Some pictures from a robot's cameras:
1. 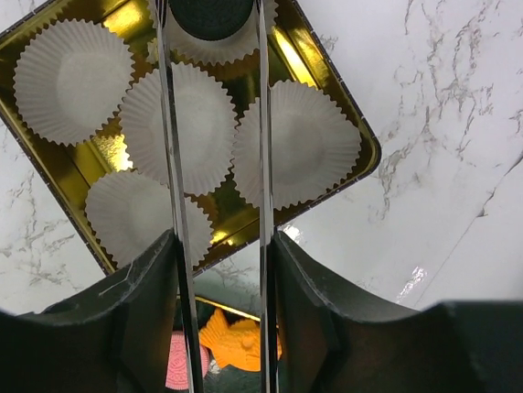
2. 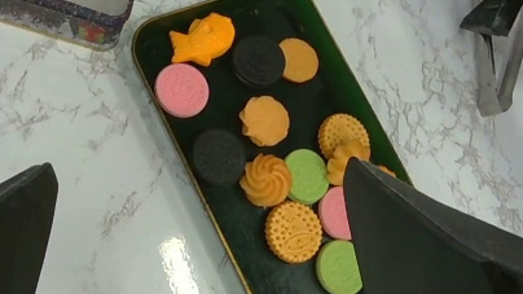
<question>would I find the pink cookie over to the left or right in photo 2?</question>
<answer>left</answer>
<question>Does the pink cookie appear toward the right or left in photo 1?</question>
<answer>left</answer>
